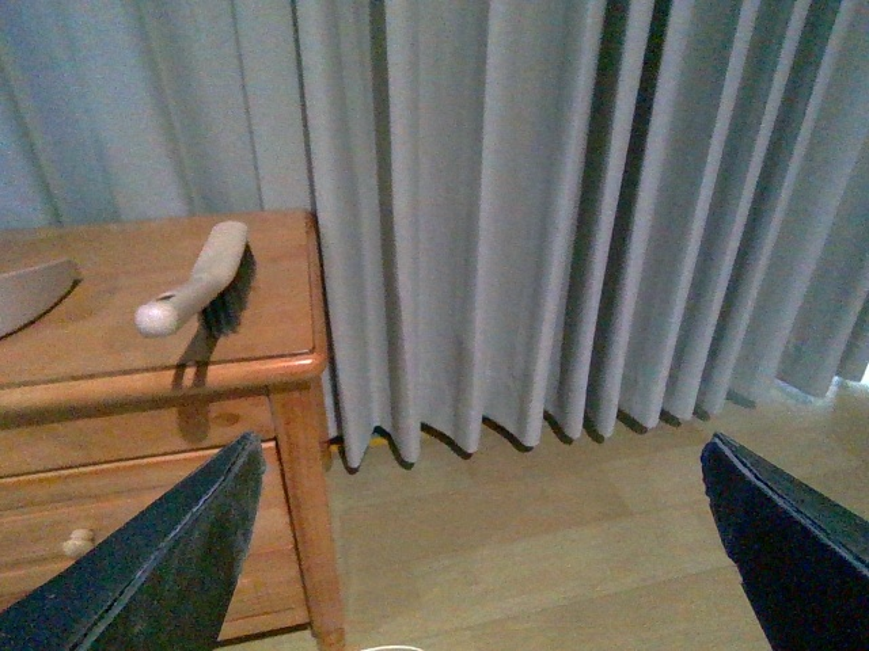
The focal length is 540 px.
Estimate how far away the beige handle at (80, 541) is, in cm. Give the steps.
Real size ≈ 3.2 cm
Opposite edges: (67, 555), (91, 531)
Size in the image = sqrt((91 - 67)^2 + (555 - 531)^2) = 34 px
Depth = focal length * real size / size in the image = 540 * 3.2 / 34 = 50.8 cm
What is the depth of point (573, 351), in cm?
98.9
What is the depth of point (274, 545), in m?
0.60
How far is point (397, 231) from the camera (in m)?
0.78
